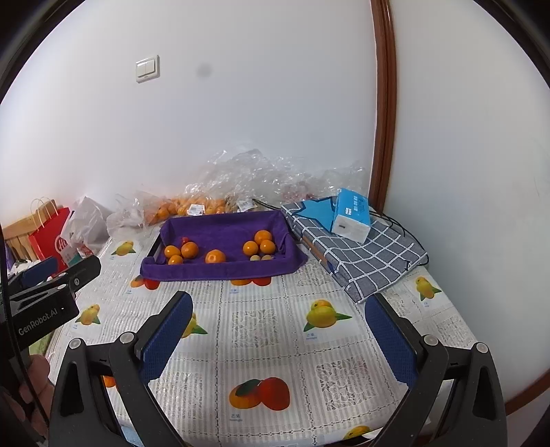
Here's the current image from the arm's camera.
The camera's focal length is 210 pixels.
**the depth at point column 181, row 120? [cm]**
56.1 cm

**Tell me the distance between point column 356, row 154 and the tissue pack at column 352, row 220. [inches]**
14.3 in

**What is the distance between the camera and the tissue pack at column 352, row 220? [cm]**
46.6 cm

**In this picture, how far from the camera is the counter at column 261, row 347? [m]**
0.291 m

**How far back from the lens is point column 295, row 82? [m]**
0.546 m

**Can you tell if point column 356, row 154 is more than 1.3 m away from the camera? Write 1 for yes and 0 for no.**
0

